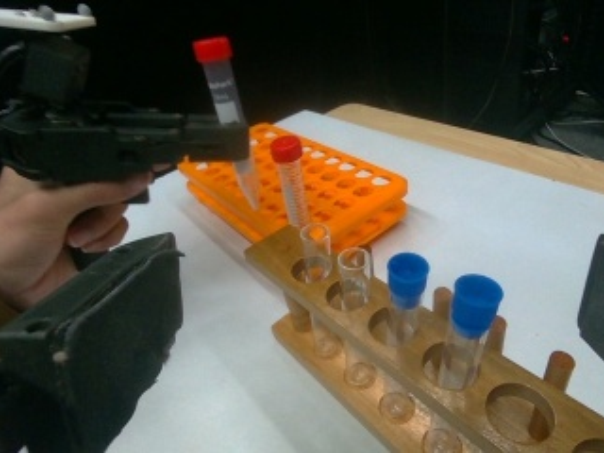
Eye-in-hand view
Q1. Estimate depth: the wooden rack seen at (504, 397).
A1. Its depth is about 0.152 meters.

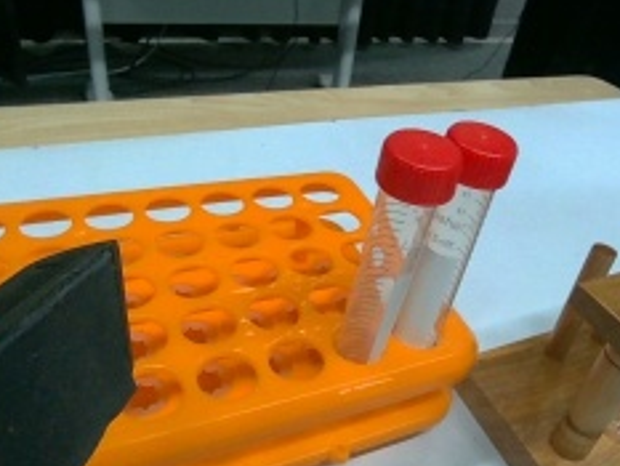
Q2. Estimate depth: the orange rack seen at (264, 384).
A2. Its depth is about 0.175 meters.

